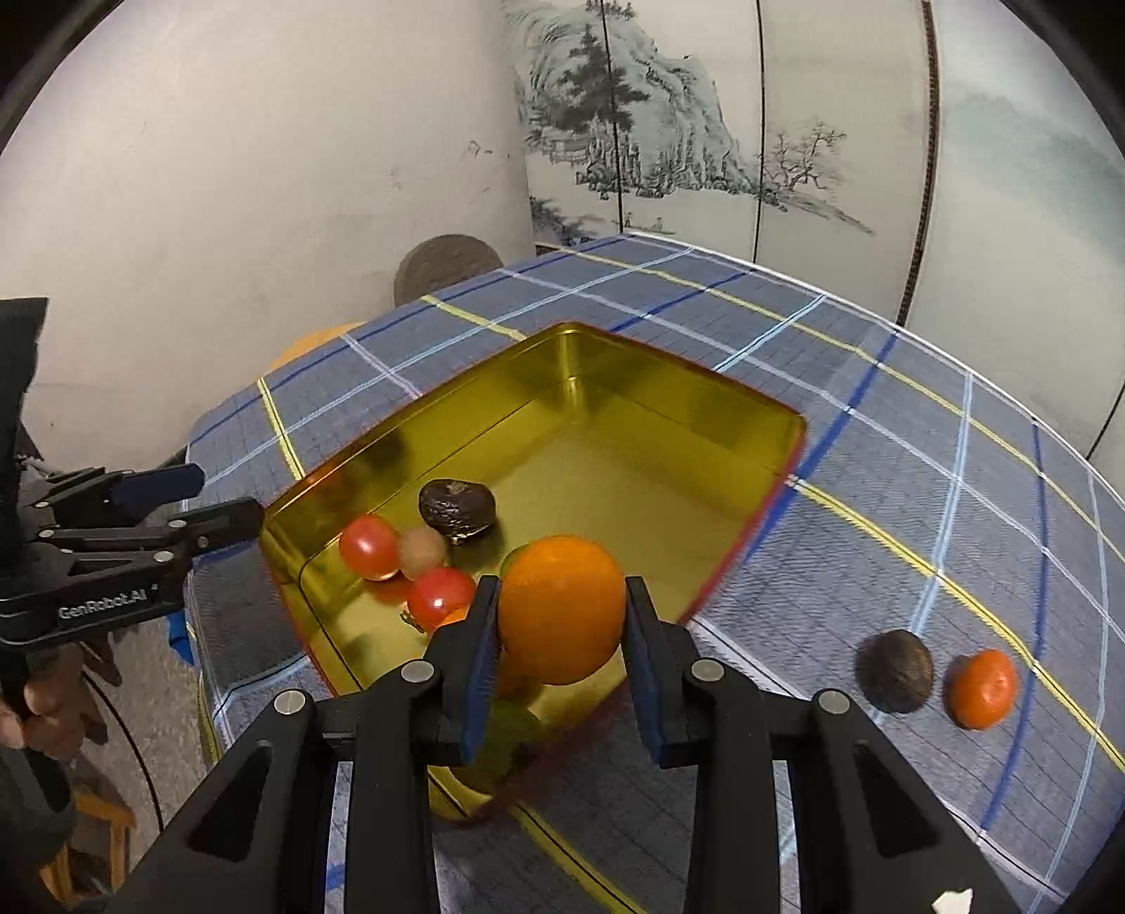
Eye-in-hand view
[request] Set the gripper width for the orange near (560,607): how wide is it? Use a full sentence.
[reply] The breadth of the orange near (560,607) is about 30 millimeters.
[request] Report the depth value at the red tomato near (369,541). Use a full sentence.
[reply] From the viewpoint of this photo, the red tomato near (369,541) is 190 millimeters away.
[request] Quick one: depth of the orange near (560,607)? Use a full sentence.
[reply] The distance from the camera to the orange near (560,607) comes out to 96 millimeters.
